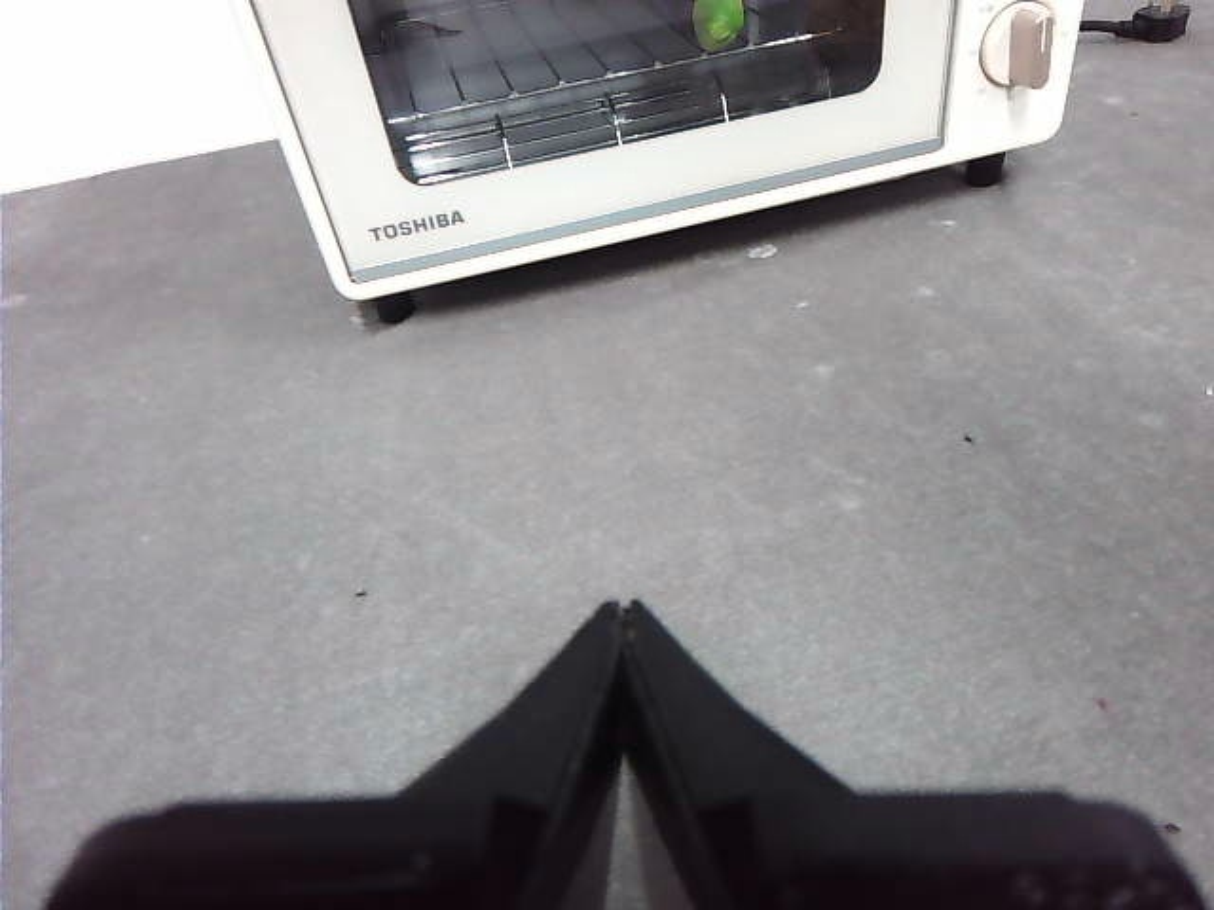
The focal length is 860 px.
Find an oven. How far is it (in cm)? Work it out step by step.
Location: (626, 200)
Edge pixels: (289, 163), (1002, 163)
Size in pixels = 1002 - 289 = 713 px
Actual size: about 34.8 cm
Depth = focal length * actual size / size in pixels = 860 * 34.8 / 713 = 42.0 cm
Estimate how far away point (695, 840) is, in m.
0.072
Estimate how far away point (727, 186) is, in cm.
40.8
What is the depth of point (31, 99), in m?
0.621
